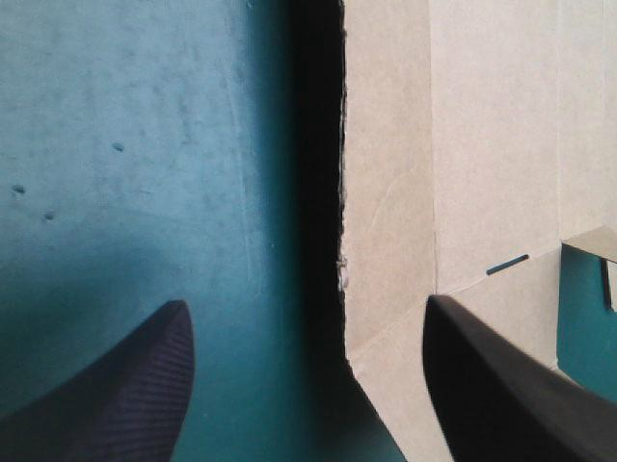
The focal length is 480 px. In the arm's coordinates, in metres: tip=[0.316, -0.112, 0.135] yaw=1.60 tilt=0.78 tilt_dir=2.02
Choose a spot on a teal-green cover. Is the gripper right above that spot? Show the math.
Teal-green cover: pixel (126, 144)
Where the gripper would land: (182, 289)
Error right in the image ≈ -0.016 m
Error up in the image ≈ 0.051 m
Image right, in the arm's axes = (cos(yaw), sin(yaw)) = (cos(1.60), sin(1.60)) = (-0.029, 1.000)
Image up, in the arm's axes = (-sin(yaw), cos(yaw)) = (-1.000, -0.029)
Move = error right × image right + error up × image up = -0.016 × (-0.029, 1.000) + 0.051 × (-1.000, -0.029) = (-0.051, -0.017) m
Target = tip + move = (0.316, -0.112) + (-0.051, -0.017) = (0.265, -0.129) m
Distance to move = √((-0.051)² + (-0.017)²) = 0.054 m
Lined up (within 0.02 m)? 0.054 ≥ 0.02, so no
